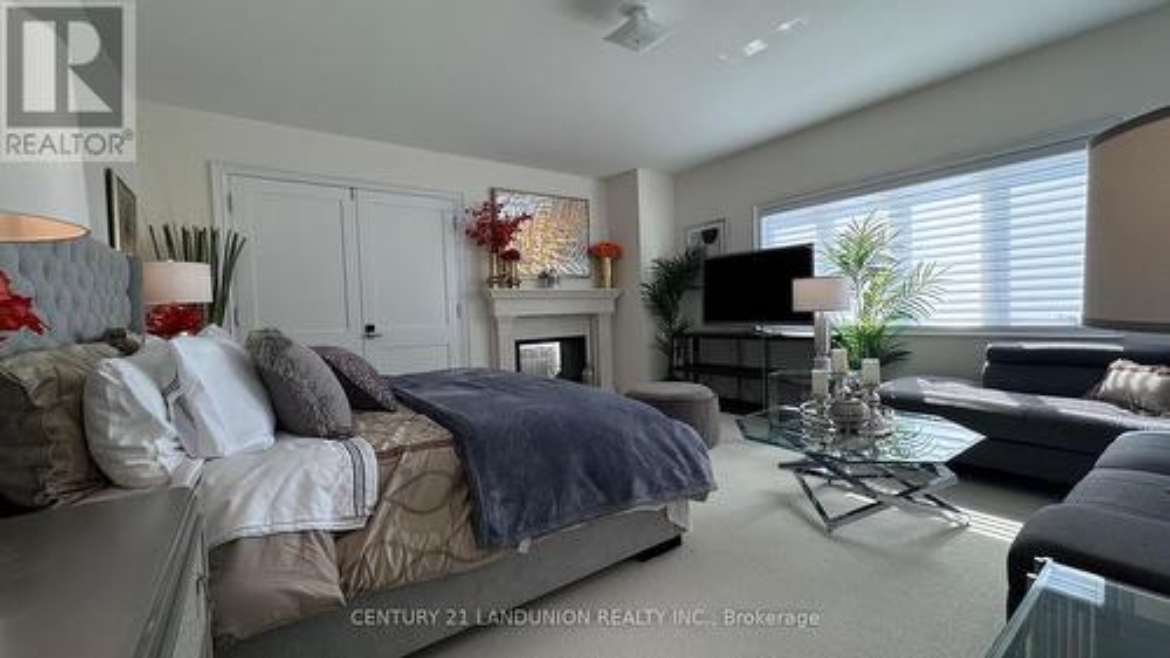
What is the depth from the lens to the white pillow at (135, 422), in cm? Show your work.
Edges: (103, 358), (153, 487)
True size across the view ≈ 32.4 cm
Apparent size = √((153 - 103)² + (487 - 358)²) = 138 px
Focal length ≈ 490 px
Depth = focal length × true size / apparent size = 490 × 32.4 / 138 = 115.0 cm
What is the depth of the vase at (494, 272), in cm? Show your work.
Edges: (495, 252), (494, 287)
True size across the view ≈ 33.0 cm
Apparent size = √((495 - 494)² + (287 - 252)²) = 35 px
Depth = focal length × true size / apparent size = 490 × 33.0 / 35 = 462.0 cm
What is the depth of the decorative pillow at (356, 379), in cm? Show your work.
Edges: (312, 347), (398, 409)
True size across the view ≈ 42.4 cm
Apparent size = √((398 - 312)² + (409 - 347)²) = 106 px
Depth = focal length × true size / apparent size = 490 × 42.4 / 106 = 196.0 cm
